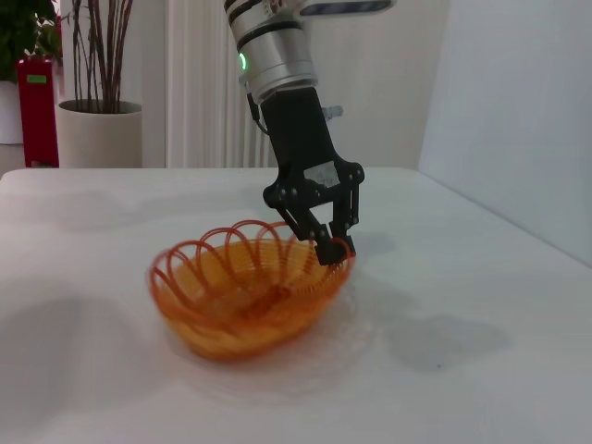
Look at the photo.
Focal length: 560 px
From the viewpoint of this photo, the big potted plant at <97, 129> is 2153 mm away.
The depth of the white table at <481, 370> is 384 mm.
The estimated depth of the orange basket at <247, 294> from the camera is 452 mm.
